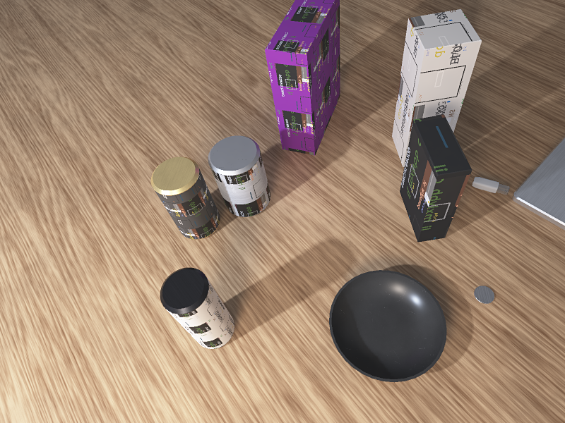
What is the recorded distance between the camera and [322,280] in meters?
0.56

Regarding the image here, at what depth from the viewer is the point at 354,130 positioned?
713 mm

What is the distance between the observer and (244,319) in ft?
1.78

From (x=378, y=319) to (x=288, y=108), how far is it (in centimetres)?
33.1

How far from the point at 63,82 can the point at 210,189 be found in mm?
498

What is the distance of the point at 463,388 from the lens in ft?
1.53

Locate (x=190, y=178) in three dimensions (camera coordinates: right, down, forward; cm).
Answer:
(-12.0, -4.3, 53.3)

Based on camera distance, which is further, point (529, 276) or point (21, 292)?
point (21, 292)

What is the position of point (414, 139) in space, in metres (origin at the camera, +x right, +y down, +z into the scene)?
(0.166, -0.090, 0.513)

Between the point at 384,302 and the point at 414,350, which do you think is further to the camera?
the point at 384,302

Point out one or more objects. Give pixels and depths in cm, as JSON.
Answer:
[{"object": "plug", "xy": [490, 185], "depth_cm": 60.0}, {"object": "can", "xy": [240, 175], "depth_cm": 55.1}, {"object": "box", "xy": [305, 72], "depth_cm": 55.6}, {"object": "bowl", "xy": [388, 326], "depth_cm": 51.2}]

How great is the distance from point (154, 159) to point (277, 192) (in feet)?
0.80

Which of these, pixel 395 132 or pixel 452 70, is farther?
pixel 395 132

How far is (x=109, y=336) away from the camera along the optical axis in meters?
0.55

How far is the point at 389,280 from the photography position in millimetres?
530

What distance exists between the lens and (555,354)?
47.4cm

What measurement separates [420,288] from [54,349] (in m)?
0.49

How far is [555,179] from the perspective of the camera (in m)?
0.59
